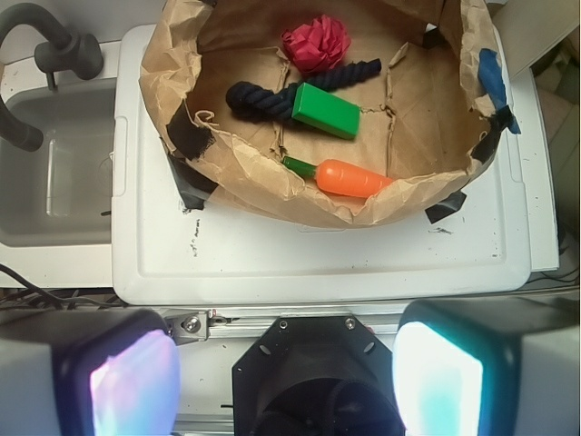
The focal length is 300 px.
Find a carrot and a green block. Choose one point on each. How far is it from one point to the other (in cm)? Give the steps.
Carrot: at (339, 177), depth ≈ 25.9 cm
Green block: at (320, 109), depth ≈ 25.7 cm
Gap across the image ≈ 6.1 cm
Depth gap = 25.9 − 25.7 = 0.2 cm
Straight-line distance = √(gap across the image² + depth gap²) = √(6.1² + 0.2²) = 6.1 cm
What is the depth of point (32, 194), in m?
0.366
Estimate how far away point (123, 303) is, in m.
0.294
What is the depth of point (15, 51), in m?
0.333
